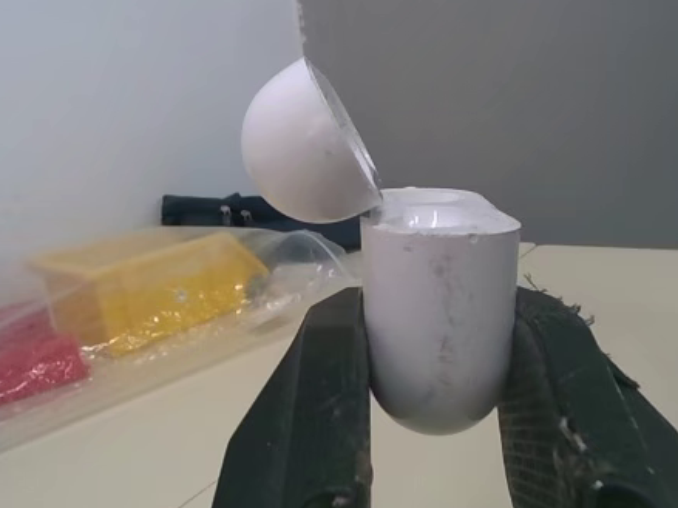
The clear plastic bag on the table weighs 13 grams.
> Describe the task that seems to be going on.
Holding an open white capsule-shaped container
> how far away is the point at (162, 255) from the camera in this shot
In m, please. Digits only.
0.534
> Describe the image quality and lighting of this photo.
Soft, slightly blurry, with dull indoor light
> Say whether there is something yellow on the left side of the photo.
Yes, there is something yellow on the left side.
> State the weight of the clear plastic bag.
The clear plastic bag weighs 13 grams.
